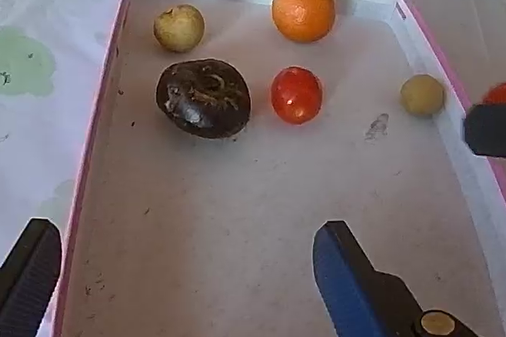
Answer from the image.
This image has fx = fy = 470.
Teleop here, how wide is the red tomato so I can set the jaws? Round it. Reply in plain English.
1 inch or so.
Find the depth of the dark brown fruit. Round it. Reply in plain English.
The camera is 8 inches from the dark brown fruit.
From this vantage point, how far off is the red tomato? Round it. Reply in plain English.
Around 9 inches.
What's the distance to the pink-rimmed shallow box from the camera position? Round it. Reply in plain English.
Maybe 7 inches.
